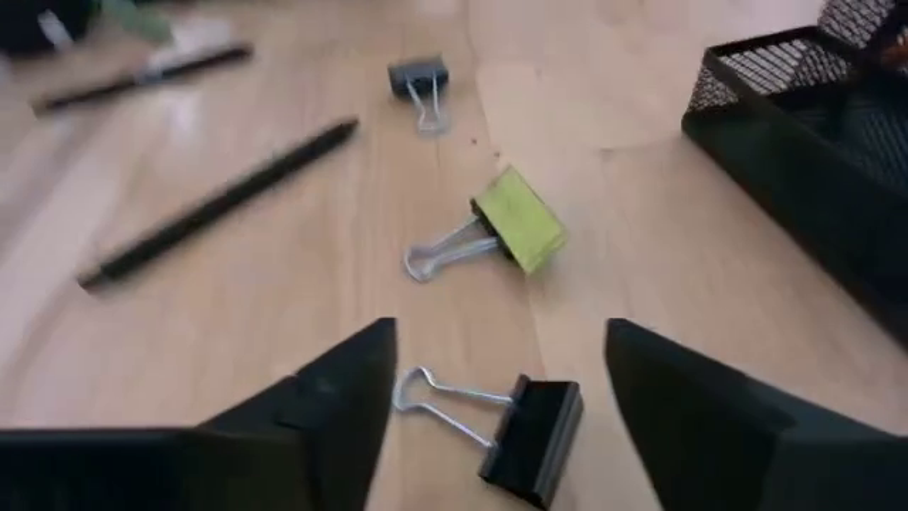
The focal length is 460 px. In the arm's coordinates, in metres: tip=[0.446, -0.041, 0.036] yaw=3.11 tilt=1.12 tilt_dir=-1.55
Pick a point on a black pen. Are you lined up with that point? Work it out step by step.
Black pen: at (213, 206)
Going straight down, the gripper lands at: (507, 405)
Gap right in the image ≈ -0.127 m
Gap up in the image ≈ 0.101 m
Image right, in the arm's axes = (cos(yaw), sin(yaw)) = (cos(3.11), sin(3.11)) = (-1.000, 0.032)
Image up, in the arm's axes = (-sin(yaw), cos(yaw)) = (-0.032, -1.000)
Move = gap right × image right + gap up × image up = -0.127 × (-1.000, 0.032) + 0.101 × (-0.032, -1.000) = (0.124, -0.105) m
Target = tip + move = (0.446, -0.041) + (0.124, -0.105) = (0.570, -0.146) m
Length of the move = √(0.124² + (-0.105)²) = 0.162 m
Lined up (within 0.02 m)? 0.162 ≥ 0.02, so no
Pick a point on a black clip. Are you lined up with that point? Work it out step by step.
Black clip: at (498, 425)
Going straight down, the gripper lands at: (507, 405)
Gap right in the image ≈ -0.004 m
Gap up in the image ≈ -0.003 m
Image right, in the arm's axes = (cos(yaw), sin(yaw)) = (cos(3.11), sin(3.11)) = (-1.000, 0.032)
Image up, in the arm's axes = (-sin(yaw), cos(yaw)) = (-0.032, -1.000)
Move = gap right × image right + gap up × image up = -0.004 × (-1.000, 0.032) + (-0.003) × (-0.032, -1.000) = (0.004, 0.003) m
Target = tip + move = (0.446, -0.041) + (0.004, 0.003) = (0.450, -0.038) m
Length of the move = √(0.004² + 0.003²) = 0.005 m
Lined up (within 0.02 m)? 0.005 < 0.02, so yes
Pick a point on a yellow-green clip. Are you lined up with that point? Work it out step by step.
Yellow-green clip: at (497, 236)
Going straight down, the gripper lands at: (507, 405)
Gap right in the image ≈ 0.001 m
Gap up in the image ≈ 0.070 m
Image right, in the arm's axes = (cos(yaw), sin(yaw)) = (cos(3.11), sin(3.11)) = (-1.000, 0.032)
Image up, in the arm's axes = (-sin(yaw), cos(yaw)) = (-0.032, -1.000)
Move = gap right × image right + gap up × image up = 0.001 × (-1.000, 0.032) + 0.070 × (-0.032, -1.000) = (-0.003, -0.070) m
Target = tip + move = (0.446, -0.041) + (-0.003, -0.070) = (0.443, -0.111) m
Length of the move = √((-0.003)² + (-0.070)²) = 0.070 m
Lined up (within 0.02 m)? 0.070 ≥ 0.02, so no
